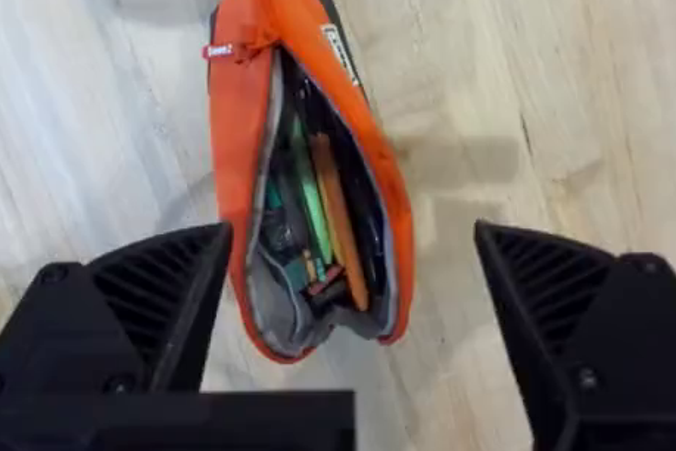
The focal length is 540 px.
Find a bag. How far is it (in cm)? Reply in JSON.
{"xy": [312, 198], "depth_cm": 32.5}
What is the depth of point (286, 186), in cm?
32.6
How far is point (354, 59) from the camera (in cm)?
35.2
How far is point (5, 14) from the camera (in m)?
0.34
